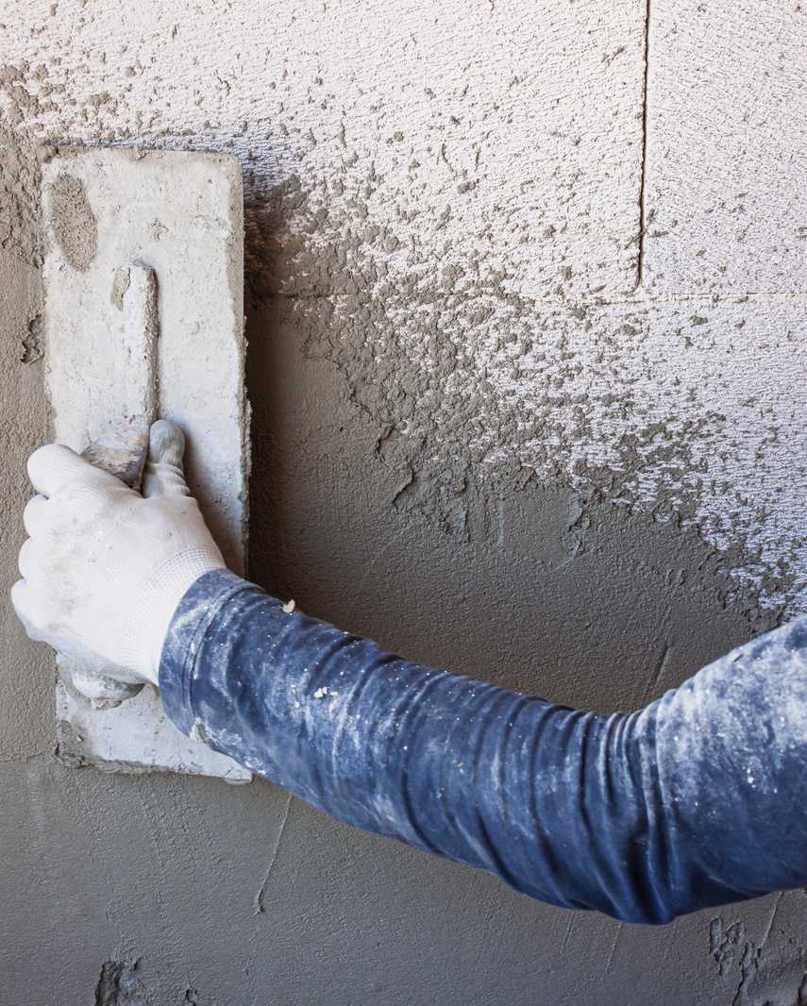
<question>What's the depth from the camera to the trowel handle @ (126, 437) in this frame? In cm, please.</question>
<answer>Close to 45.6 centimetres.</answer>
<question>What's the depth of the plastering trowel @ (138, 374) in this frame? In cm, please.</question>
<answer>Close to 46.5 centimetres.</answer>
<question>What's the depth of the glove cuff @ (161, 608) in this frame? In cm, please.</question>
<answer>Close to 40.5 centimetres.</answer>
